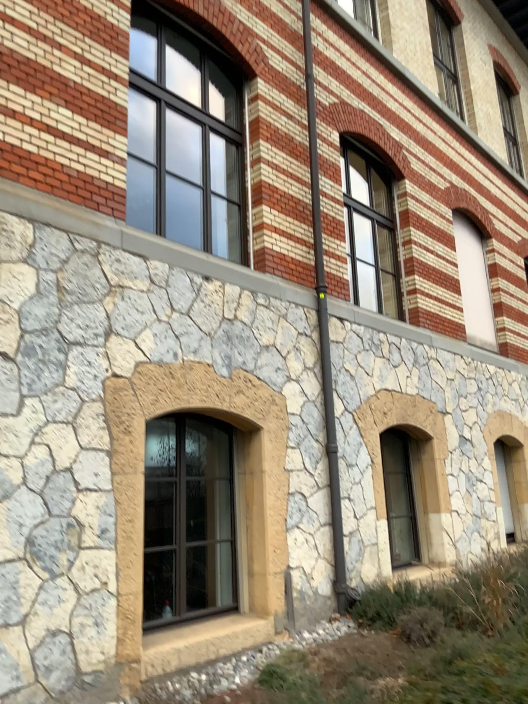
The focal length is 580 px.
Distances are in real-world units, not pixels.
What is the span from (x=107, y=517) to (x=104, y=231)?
2.16 metres

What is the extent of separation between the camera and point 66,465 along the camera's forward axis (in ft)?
12.9

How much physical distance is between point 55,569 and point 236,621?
6.06 ft

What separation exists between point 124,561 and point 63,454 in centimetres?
88

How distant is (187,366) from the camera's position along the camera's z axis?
4.93m

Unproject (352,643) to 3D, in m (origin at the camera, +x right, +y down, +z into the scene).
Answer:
(0.70, 2.36, 4.59)

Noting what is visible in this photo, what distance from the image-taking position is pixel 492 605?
4355 mm

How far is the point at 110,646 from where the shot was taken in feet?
12.8

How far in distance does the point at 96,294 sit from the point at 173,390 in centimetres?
99

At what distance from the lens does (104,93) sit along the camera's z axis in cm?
498

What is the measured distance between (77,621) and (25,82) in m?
3.86

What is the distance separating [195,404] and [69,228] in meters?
1.70

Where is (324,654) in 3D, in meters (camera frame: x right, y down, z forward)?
(0.46, 2.31, 4.33)

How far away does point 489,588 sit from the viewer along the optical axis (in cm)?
441

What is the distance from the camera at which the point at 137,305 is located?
4707mm

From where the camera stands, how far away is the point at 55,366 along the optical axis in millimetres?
4016

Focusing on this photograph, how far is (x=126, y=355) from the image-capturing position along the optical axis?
14.8 ft

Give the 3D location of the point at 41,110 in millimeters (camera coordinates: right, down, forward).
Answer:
(-1691, -1789, 4438)
